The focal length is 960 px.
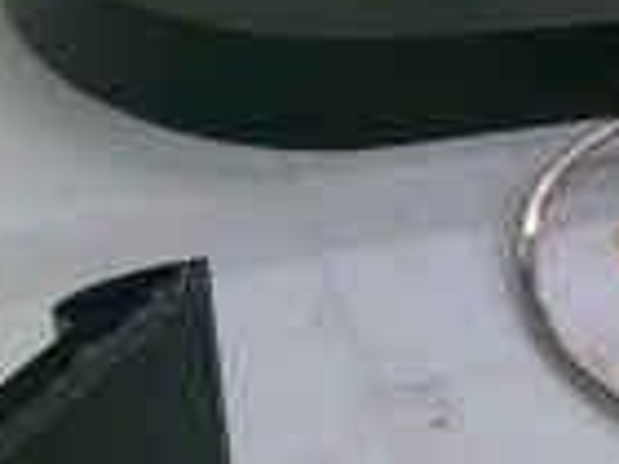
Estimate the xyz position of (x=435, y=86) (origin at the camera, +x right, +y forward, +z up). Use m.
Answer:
(0.029, 0.217, 0.033)

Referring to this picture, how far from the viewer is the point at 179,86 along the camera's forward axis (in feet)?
0.720

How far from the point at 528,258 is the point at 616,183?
0.129 ft

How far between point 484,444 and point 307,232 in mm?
62

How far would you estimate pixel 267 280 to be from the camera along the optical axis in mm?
198

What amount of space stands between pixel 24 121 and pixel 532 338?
0.395ft

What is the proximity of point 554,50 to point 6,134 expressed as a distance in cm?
12.1

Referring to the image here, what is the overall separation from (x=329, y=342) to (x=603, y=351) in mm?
54

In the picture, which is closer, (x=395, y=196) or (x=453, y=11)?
(x=395, y=196)

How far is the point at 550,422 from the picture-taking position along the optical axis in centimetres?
17.3

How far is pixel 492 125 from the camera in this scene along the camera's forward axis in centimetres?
23.1

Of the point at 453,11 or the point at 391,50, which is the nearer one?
the point at 391,50

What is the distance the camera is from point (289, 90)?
0.213 m

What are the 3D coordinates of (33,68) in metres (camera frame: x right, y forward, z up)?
(-0.061, 0.244, 0.037)

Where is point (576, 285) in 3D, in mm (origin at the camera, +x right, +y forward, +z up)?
(56, 198, -11)

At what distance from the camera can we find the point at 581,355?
0.603ft

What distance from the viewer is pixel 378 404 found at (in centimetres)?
17.7

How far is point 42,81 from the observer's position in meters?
0.241

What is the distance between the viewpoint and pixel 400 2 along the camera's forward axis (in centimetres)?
27.2

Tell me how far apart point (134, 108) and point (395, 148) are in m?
0.058
